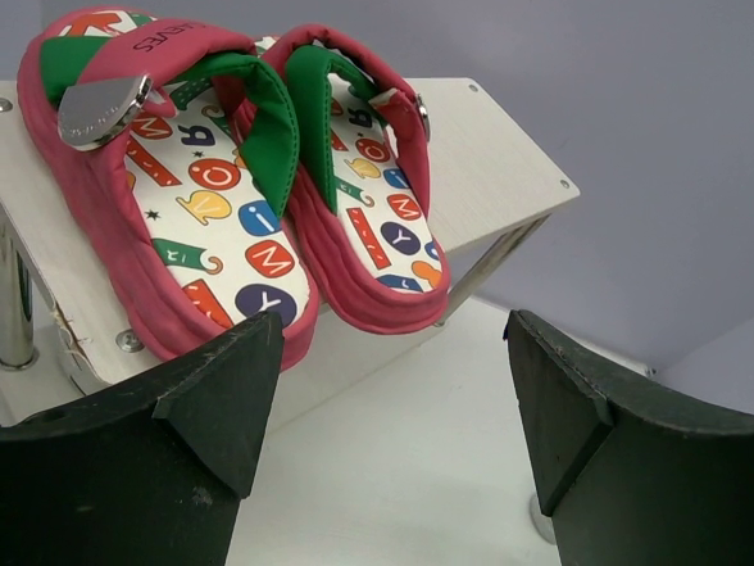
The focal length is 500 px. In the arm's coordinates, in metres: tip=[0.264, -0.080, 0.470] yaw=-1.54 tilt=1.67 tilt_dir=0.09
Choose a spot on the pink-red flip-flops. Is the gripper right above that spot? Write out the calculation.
Pink-red flip-flops: pixel (232, 181)
Where the gripper would land: below the image
Error right in the image ≈ -0.059 m
Error up in the image ≈ 0.116 m
Image right, in the arm's axes = (cos(yaw), sin(yaw)) = (cos(-1.54), sin(-1.54)) = (0.031, -1.000)
Image up, in the arm's axes = (-sin(yaw), cos(yaw)) = (1.000, 0.031)
Move = error right * image right + error up * image up = -0.059 * (0.031, -1.000) + 0.116 * (1.000, 0.031) = (0.114, 0.063) m
New position = tip + move = (0.264, -0.080) + (0.114, 0.063) = (0.378, -0.017) m
Distance to move = sqrt(0.114^2 + 0.063^2) = 0.130 m
Lined up (within 0.02 m)? 0.130 >= 0.02, so no
